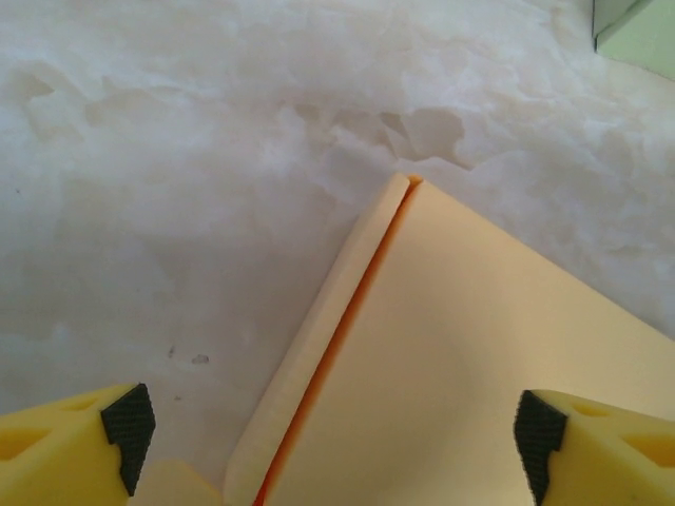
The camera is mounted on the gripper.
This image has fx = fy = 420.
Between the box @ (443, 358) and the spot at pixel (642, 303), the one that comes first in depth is the box @ (443, 358).
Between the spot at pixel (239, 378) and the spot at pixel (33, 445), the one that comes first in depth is the spot at pixel (33, 445).
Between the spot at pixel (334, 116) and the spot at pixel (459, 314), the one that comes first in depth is the spot at pixel (459, 314).
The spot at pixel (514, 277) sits 0.131 m from the camera.
